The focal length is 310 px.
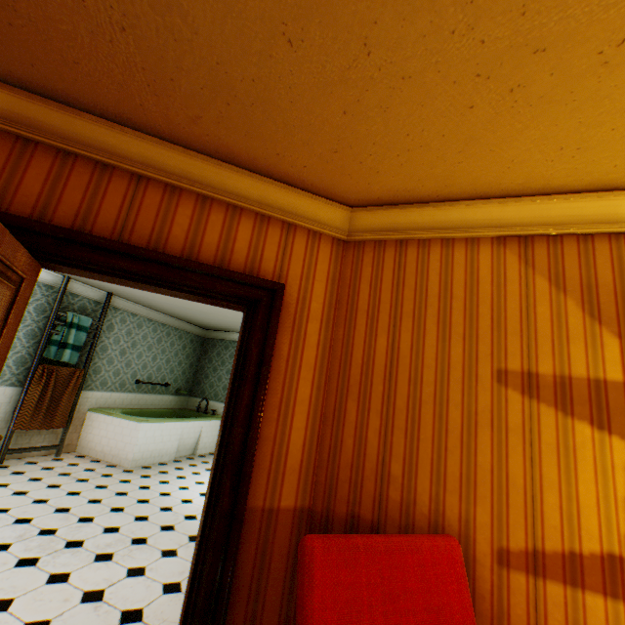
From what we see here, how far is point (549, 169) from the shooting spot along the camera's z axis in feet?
5.93

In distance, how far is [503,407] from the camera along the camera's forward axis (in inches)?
72.6

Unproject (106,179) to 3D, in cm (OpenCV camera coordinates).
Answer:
(-130, -84, 197)

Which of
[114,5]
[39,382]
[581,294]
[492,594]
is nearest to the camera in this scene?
[114,5]

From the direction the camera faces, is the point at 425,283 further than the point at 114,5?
Yes

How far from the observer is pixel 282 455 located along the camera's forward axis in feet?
6.62

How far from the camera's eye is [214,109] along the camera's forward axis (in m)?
1.75

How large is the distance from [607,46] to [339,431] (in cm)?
224

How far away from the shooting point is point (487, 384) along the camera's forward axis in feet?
6.24

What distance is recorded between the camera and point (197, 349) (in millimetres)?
9383

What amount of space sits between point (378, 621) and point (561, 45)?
94.4 inches

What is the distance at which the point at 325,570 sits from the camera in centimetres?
128

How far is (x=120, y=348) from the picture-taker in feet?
23.0

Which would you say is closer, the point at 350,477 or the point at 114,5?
the point at 114,5

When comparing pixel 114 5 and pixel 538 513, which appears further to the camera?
pixel 538 513

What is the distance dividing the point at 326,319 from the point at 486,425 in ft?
3.94

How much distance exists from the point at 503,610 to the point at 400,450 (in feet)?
2.82

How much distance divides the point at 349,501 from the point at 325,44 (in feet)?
7.94

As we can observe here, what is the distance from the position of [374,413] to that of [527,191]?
5.70 ft

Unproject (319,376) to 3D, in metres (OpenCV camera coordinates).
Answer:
(0.05, 0.45, 2.21)

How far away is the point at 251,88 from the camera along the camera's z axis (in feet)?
5.21

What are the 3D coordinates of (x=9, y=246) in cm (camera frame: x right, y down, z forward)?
(-136, -29, 140)

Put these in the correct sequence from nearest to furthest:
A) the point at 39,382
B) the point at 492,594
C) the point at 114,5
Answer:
the point at 114,5, the point at 492,594, the point at 39,382
